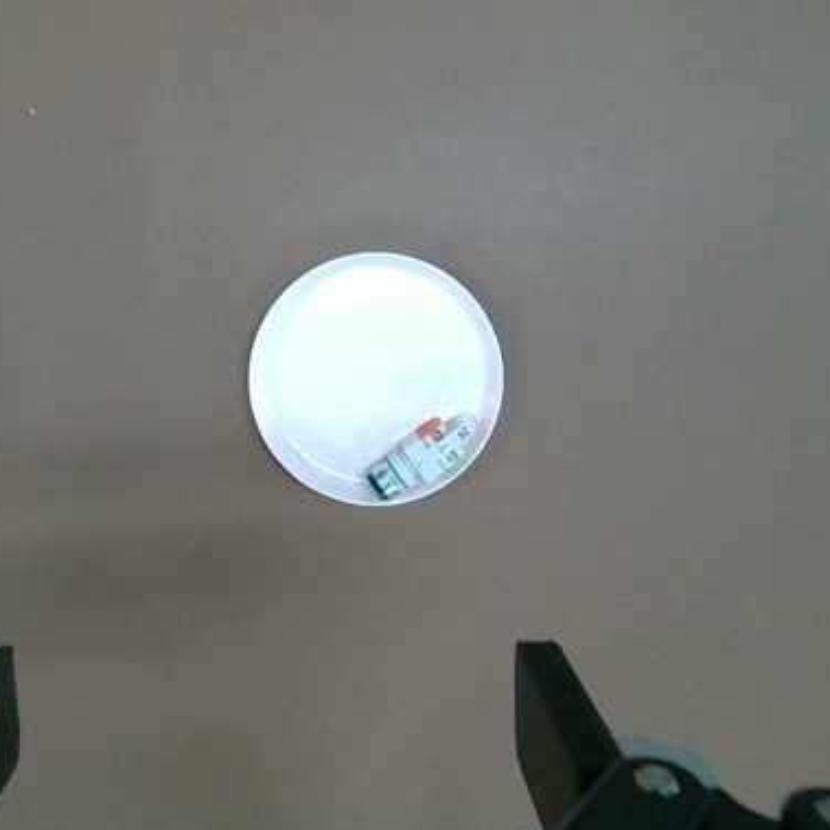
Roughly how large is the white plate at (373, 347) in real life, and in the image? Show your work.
True size ≈ 18.5 cm
Edge pixels: (376, 252), (376, 504)
Size in the image = 504 − 252 = 252 px
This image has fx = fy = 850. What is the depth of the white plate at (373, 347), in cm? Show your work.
Depth = focal length × true size ÷ size in the image = 850 × 18.5 ÷ 252 = 62.4 cm
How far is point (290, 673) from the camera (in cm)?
65.1
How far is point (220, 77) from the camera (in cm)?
62.2
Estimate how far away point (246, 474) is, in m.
0.641
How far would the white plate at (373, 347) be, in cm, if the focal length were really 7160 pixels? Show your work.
Depth = focal length × true size ÷ size in the image = 7160 × 18.5 ÷ 252 = 525.6 cm
